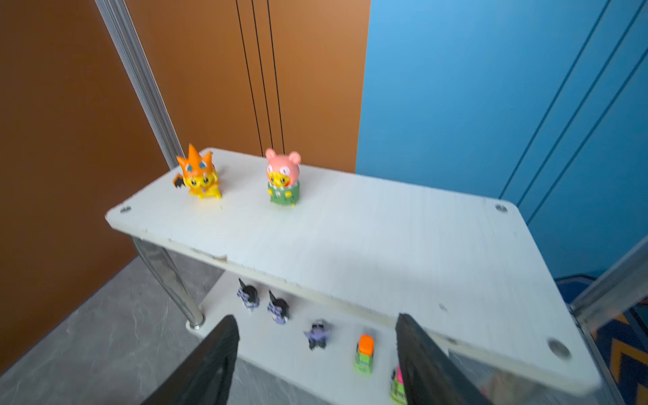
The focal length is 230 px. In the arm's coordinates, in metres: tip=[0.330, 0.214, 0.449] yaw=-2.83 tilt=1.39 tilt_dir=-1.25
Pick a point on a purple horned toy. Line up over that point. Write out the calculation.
Purple horned toy: pixel (318, 333)
Spot straight below the gripper: (322, 398)
Offset right in the picture ≈ -0.010 m
Offset up in the picture ≈ 0.147 m
Picture right, in the arm's axes = (cos(yaw), sin(yaw)) = (cos(-2.83), sin(-2.83)) = (-0.952, -0.307)
Picture up, in the arm's axes = (-sin(yaw), cos(yaw)) = (0.307, -0.952)
Move = offset right × picture right + offset up × picture up = -0.010 × (-0.952, -0.307) + 0.147 × (0.307, -0.952) = (0.055, -0.137) m
Target = tip + move = (0.330, 0.214) + (0.055, -0.137) = (0.385, 0.077) m
Distance to move = √(0.055² + (-0.137)²) = 0.148 m
Lined up to begin with (within 0.02 m)? 0.148 ≥ 0.02, so no
